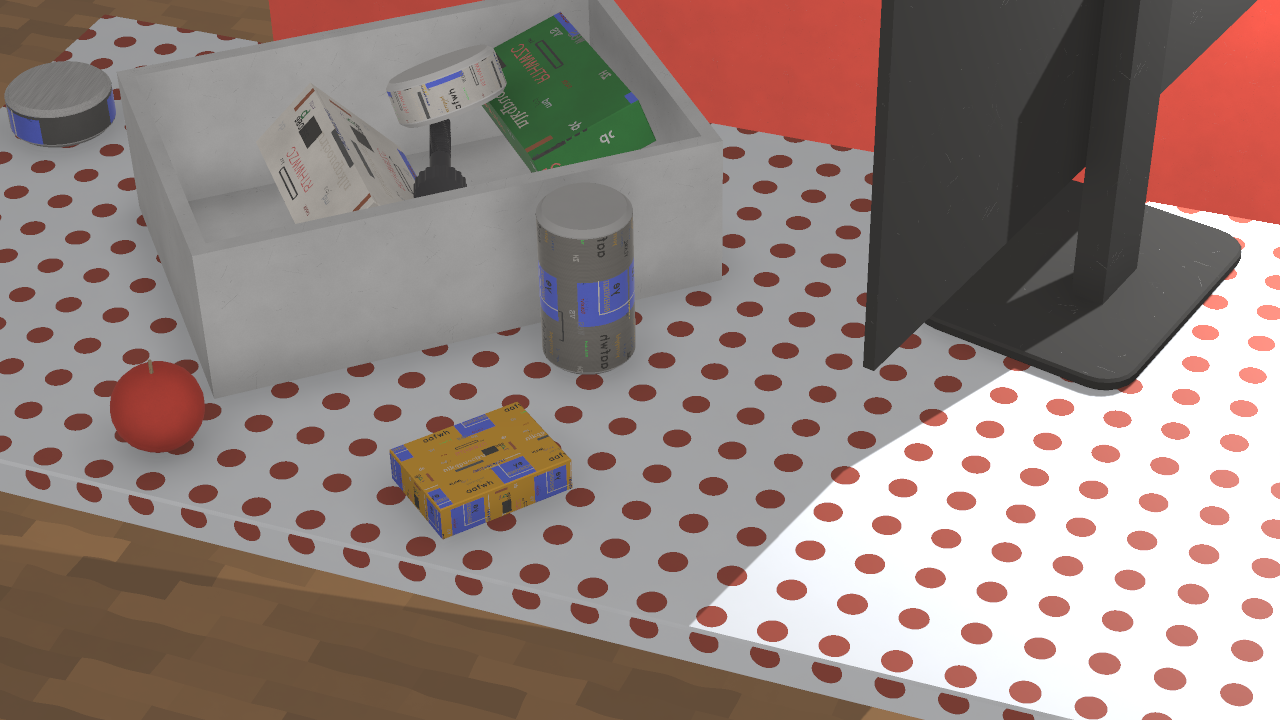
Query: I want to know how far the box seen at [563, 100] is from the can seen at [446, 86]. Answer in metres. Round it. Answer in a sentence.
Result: Measured point to point, the box seen at [563, 100] and the can seen at [446, 86] are 0.1 m apart.
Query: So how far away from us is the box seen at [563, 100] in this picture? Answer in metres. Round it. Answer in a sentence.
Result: From the viewpoint of this photo, the box seen at [563, 100] is 1.8 m away.
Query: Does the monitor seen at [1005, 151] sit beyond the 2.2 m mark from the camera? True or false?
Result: False.
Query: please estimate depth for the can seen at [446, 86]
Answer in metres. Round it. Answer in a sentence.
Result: In this image, the depth of the can seen at [446, 86] is roughly 1.7 m.
